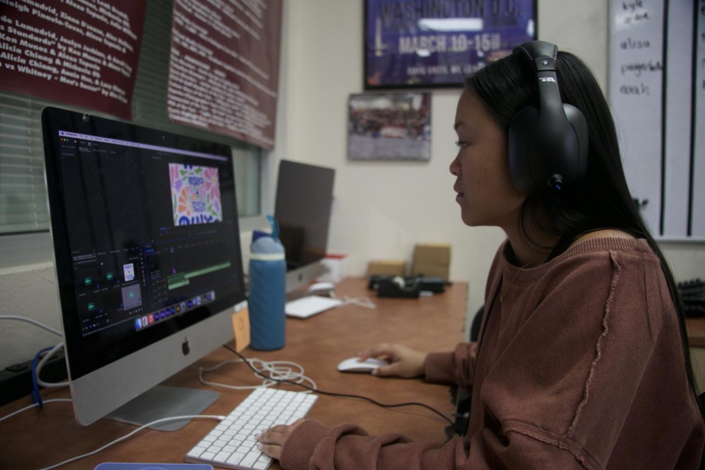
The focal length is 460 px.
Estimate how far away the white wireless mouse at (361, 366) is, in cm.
103.4
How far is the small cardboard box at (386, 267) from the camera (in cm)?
214.5
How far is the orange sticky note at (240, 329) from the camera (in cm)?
103.5
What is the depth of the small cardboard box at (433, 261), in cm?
211.1
